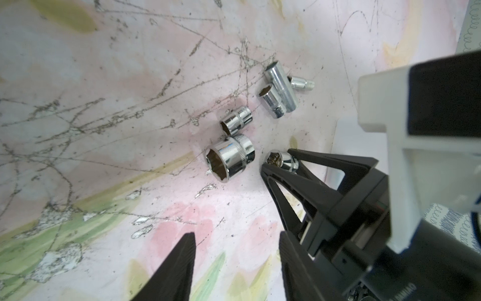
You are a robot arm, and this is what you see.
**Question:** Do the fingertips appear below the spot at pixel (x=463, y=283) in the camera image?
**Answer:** No.

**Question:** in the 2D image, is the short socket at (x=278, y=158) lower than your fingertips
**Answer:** No.

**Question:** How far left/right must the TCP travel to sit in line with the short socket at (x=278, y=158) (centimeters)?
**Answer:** It comes to 4 cm right.

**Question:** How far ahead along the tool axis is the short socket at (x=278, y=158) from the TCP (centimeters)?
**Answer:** Roughly 10 cm.

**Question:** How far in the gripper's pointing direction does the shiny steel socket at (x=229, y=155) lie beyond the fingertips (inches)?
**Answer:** Approximately 2 in.

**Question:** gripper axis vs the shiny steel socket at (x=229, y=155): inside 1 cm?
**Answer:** no

